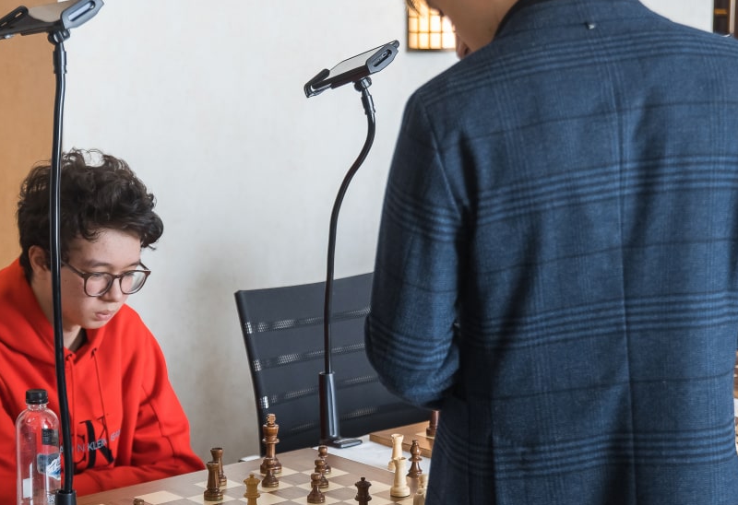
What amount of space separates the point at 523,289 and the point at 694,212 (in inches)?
7.1

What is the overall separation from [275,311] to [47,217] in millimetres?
691

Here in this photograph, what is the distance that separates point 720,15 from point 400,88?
1744 mm

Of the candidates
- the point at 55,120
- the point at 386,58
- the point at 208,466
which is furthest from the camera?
the point at 386,58

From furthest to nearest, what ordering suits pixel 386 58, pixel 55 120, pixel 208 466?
pixel 386 58
pixel 208 466
pixel 55 120

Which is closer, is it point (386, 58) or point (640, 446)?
point (640, 446)

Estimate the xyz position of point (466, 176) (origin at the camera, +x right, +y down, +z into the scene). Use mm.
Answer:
(91, -71, 1198)

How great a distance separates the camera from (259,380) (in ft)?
8.24

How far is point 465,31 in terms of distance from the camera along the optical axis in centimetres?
135

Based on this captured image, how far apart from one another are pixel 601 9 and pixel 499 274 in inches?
10.6

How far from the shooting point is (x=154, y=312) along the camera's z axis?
3.10 meters

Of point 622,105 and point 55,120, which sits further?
point 55,120

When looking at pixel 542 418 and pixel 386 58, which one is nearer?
pixel 542 418

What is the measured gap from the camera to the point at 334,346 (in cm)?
267

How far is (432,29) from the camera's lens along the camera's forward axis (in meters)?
3.58

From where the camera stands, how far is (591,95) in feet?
3.94

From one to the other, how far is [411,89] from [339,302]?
3.36ft

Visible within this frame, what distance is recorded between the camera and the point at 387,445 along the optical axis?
6.96ft

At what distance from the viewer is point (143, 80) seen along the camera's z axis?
119 inches

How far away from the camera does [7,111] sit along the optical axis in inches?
123

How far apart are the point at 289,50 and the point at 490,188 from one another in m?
2.17

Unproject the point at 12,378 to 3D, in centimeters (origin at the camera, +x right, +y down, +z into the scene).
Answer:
(-57, 20, 199)

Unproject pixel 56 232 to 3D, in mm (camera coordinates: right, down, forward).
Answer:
(-369, -24, 1479)
